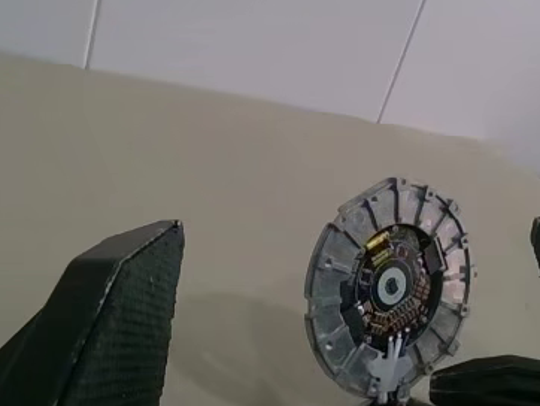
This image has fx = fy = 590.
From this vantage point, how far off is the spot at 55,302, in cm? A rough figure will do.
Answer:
I'd say 7 cm.
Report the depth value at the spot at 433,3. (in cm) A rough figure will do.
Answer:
I'd say 74 cm.
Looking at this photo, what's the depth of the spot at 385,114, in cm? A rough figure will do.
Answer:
It's roughly 80 cm from the lens.
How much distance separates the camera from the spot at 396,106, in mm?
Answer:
Approximately 801 mm.
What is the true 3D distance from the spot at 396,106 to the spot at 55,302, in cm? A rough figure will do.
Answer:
Close to 77 cm.
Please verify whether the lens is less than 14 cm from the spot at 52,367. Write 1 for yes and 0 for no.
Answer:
1
